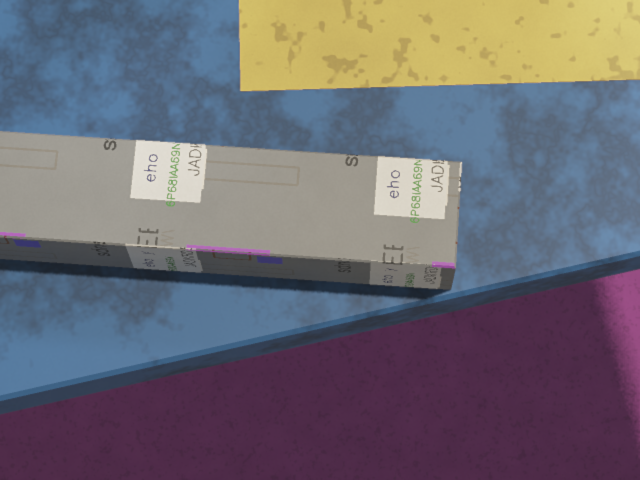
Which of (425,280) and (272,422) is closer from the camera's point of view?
(425,280)

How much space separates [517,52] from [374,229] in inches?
4.77

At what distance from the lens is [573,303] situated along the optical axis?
1.583m

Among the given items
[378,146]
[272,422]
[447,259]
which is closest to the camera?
[447,259]

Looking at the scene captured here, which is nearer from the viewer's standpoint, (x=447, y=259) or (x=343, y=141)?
(x=447, y=259)

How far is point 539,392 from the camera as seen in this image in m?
1.563

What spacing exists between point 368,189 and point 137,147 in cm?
10.1

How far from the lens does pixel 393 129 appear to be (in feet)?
2.883

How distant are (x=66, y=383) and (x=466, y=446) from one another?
745 millimetres

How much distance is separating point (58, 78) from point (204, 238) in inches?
4.63

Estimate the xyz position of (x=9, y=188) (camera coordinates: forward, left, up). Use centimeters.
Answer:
(83.4, 13.3, 2.2)

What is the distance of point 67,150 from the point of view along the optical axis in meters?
0.838

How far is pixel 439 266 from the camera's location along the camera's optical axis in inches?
32.39

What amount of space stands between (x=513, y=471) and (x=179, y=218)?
0.772 metres

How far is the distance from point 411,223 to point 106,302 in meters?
0.140

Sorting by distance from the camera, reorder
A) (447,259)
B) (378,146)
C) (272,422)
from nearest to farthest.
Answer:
(447,259), (378,146), (272,422)

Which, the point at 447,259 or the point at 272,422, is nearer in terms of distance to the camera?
the point at 447,259

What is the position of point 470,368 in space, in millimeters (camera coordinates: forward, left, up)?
(1569, -121, -103)

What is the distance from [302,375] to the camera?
1569mm

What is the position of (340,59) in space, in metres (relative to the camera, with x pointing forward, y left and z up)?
(0.888, -0.009, 0.082)

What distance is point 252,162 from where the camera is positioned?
836 mm

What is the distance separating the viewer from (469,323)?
1579mm

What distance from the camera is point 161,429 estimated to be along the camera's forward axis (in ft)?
5.110
